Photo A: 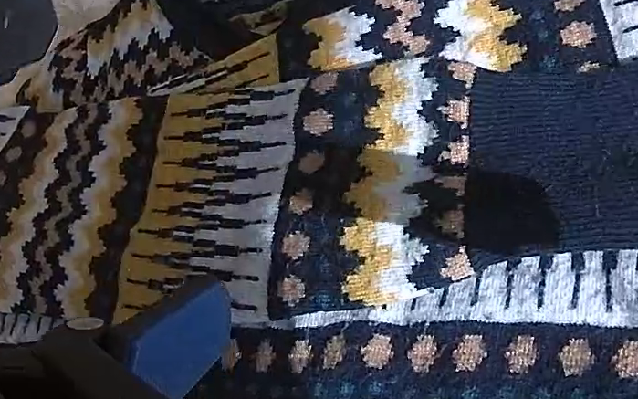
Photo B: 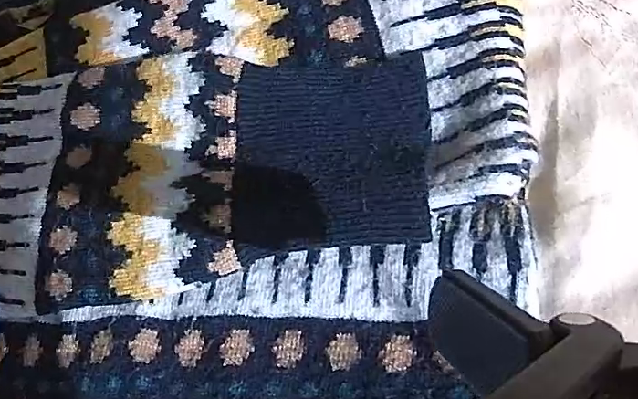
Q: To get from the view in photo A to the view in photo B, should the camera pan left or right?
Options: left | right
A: right
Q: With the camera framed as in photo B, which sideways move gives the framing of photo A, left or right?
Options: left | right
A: left
